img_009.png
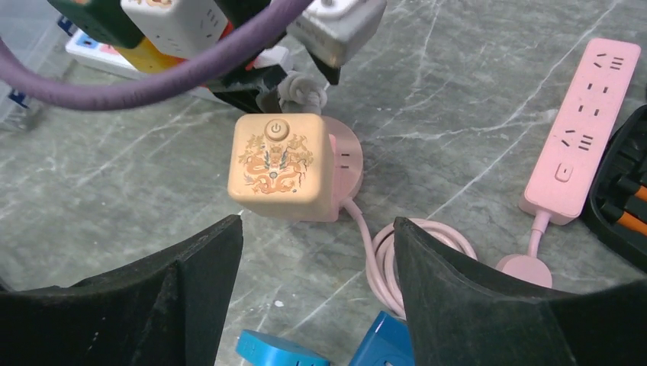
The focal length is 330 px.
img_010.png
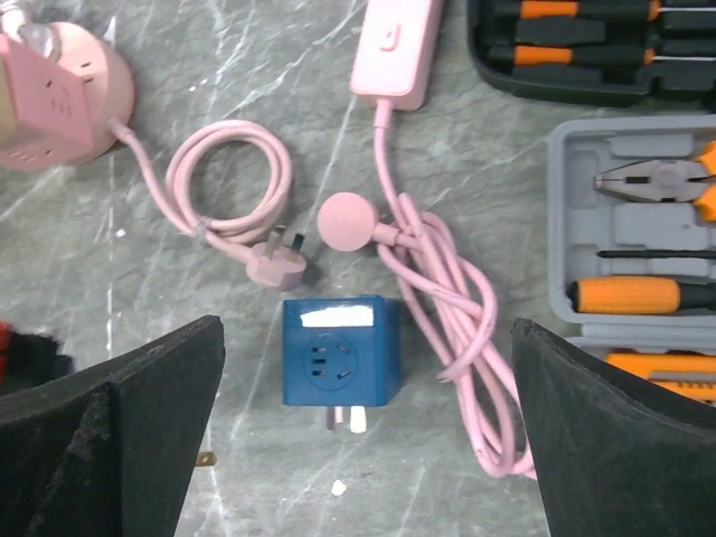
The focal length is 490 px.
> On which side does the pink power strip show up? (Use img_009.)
Right.
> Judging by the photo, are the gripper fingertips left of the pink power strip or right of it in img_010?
Right.
